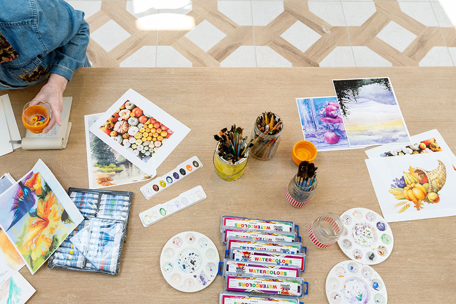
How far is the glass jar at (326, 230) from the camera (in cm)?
124.9
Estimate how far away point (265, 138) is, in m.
1.287
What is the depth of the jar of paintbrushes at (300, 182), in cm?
123.8
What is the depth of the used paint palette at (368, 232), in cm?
126.7
